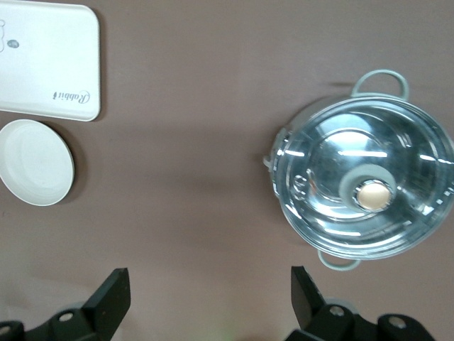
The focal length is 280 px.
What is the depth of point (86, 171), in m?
0.62
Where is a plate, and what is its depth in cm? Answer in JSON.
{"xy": [35, 162], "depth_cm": 63.7}
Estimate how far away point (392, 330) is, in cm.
9.1
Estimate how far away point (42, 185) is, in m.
0.65
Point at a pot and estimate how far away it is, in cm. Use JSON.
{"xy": [355, 188], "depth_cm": 35.1}
